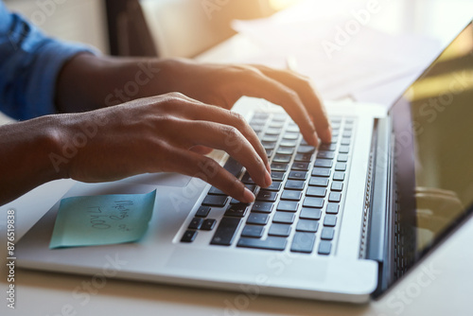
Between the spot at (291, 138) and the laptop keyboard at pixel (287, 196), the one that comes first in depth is the laptop keyboard at pixel (287, 196).
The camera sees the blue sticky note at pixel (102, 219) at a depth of 598 mm.
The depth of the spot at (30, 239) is 580 mm.
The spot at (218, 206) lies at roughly 615 mm from the camera.
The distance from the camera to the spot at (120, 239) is 573 mm.
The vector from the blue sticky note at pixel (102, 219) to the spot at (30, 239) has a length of 54 mm.
